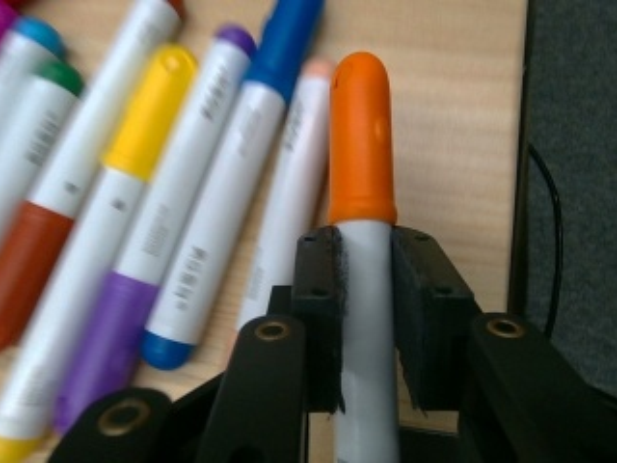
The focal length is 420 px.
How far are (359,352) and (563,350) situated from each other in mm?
771

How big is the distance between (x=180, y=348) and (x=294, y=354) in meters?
0.07

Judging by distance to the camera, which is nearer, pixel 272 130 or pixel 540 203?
pixel 272 130

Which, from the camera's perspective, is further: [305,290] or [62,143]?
[62,143]

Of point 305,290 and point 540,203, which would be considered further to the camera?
point 540,203

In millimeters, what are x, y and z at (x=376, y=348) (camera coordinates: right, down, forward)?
(14, 24, 84)

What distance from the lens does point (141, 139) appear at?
136 mm

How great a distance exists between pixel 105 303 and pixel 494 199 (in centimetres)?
12.5

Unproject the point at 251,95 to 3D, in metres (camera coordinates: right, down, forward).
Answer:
(-0.018, -0.044, 0.136)

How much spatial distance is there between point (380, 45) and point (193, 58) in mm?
65

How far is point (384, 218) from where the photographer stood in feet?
0.30

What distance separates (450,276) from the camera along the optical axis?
76 mm

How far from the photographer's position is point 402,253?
85mm

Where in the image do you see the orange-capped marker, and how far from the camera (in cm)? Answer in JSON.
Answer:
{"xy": [361, 193], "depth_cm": 9.1}

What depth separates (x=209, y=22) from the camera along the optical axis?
6.24 inches

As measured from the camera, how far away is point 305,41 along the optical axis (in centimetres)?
14.2

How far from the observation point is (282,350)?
6.4 cm

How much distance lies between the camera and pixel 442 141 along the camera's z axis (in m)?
0.14
